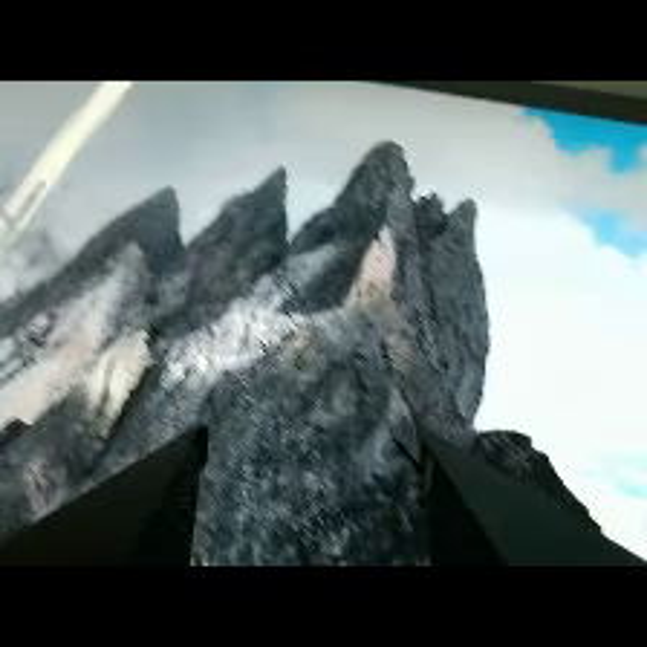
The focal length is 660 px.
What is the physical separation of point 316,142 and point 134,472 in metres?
0.75

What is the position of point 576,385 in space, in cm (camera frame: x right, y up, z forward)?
(29.2, -2.6, 65.8)

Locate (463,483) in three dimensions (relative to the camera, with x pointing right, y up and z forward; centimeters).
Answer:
(3.6, -2.5, 13.3)

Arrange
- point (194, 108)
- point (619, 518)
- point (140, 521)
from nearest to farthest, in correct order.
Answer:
point (140, 521)
point (619, 518)
point (194, 108)

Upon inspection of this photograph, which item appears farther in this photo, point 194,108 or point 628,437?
point 194,108

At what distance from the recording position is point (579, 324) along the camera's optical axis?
68.3 centimetres

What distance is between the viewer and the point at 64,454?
0.69 metres

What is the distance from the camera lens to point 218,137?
84.5 cm

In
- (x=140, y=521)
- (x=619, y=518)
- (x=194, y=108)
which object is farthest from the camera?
(x=194, y=108)

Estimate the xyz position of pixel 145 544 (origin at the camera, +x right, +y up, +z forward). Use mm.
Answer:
(-25, -34, 122)

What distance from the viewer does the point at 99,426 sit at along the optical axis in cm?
70.1

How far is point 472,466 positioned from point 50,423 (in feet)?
2.10

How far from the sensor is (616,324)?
0.68m

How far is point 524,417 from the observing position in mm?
653

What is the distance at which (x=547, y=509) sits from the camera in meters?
0.12

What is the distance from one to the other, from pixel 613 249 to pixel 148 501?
0.71m

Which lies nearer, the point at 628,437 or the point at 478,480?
the point at 478,480

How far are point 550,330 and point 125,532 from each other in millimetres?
651

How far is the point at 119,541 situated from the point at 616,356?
0.66 meters

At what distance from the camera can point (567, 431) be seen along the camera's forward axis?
2.132ft

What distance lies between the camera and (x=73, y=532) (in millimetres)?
109

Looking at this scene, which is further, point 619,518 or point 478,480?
point 619,518
